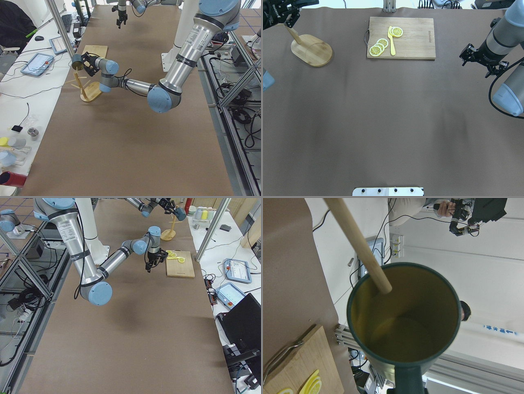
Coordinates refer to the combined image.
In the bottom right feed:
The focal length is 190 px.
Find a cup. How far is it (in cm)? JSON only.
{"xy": [401, 332], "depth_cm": 18.1}
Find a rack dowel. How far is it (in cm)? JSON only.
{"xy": [359, 243], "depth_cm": 11.7}
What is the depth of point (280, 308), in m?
0.371
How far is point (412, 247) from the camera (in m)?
2.478
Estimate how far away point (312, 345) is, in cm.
45.5
